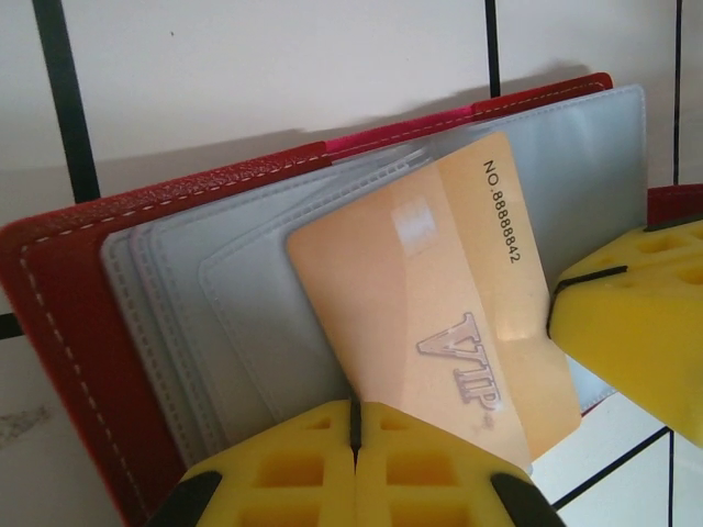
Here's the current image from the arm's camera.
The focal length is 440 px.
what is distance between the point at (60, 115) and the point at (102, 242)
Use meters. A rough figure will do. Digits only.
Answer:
0.02
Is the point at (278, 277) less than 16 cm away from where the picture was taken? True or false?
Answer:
True.
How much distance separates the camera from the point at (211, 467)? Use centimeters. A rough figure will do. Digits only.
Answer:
6
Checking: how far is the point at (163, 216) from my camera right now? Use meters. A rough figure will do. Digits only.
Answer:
0.07
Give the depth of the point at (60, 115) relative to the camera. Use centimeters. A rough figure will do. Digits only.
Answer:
7
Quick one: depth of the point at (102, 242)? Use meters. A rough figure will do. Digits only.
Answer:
0.07
